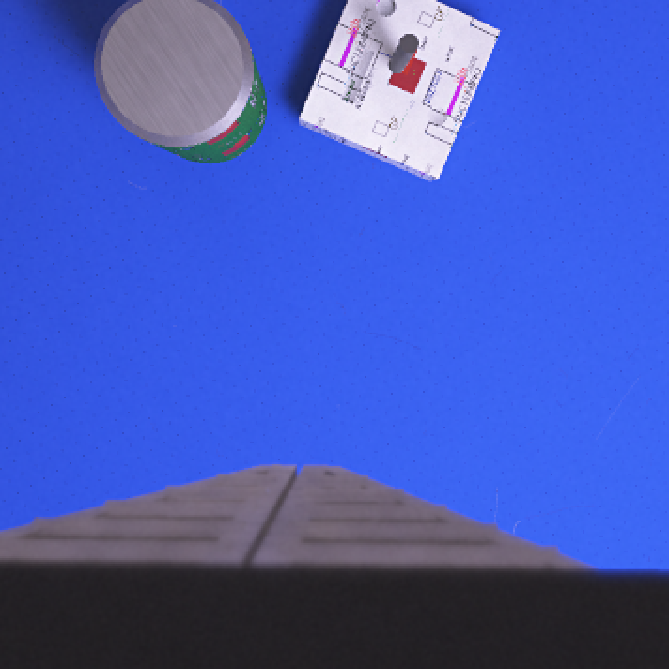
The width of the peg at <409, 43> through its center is 1 centimetre.
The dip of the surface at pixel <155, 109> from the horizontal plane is 0 deg.
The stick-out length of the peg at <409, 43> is 6 centimetres.
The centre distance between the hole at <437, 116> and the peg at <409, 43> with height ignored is 4 centimetres.
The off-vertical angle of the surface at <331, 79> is 90 deg.
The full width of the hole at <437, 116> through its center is 1 centimetre.
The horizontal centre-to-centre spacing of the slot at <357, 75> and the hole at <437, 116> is 5 centimetres.
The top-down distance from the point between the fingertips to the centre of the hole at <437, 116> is 12 centimetres.
